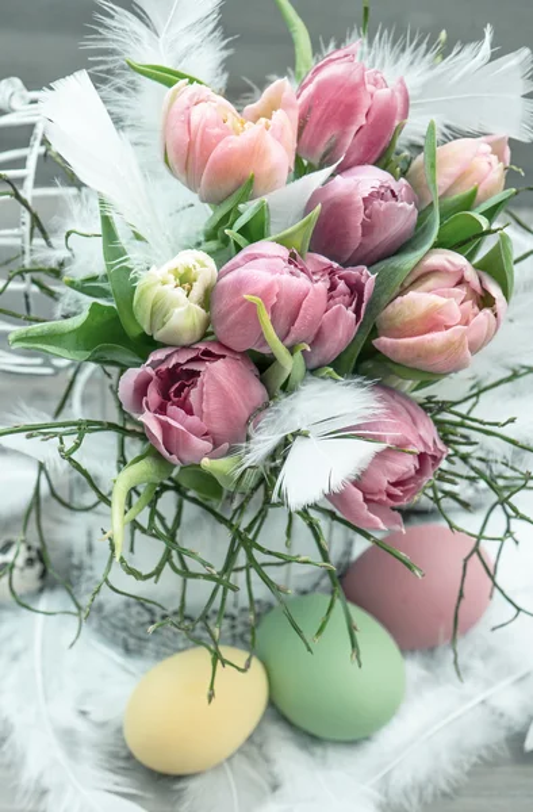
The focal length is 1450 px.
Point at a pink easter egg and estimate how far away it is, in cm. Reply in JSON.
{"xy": [425, 594], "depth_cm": 56.2}
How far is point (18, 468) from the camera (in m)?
0.572
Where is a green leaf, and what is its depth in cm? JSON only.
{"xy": [398, 263], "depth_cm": 44.1}
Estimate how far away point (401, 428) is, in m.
0.437
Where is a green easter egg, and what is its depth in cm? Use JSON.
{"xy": [332, 670], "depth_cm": 52.5}
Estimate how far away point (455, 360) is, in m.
0.433
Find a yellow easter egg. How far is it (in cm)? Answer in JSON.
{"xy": [190, 713], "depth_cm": 51.2}
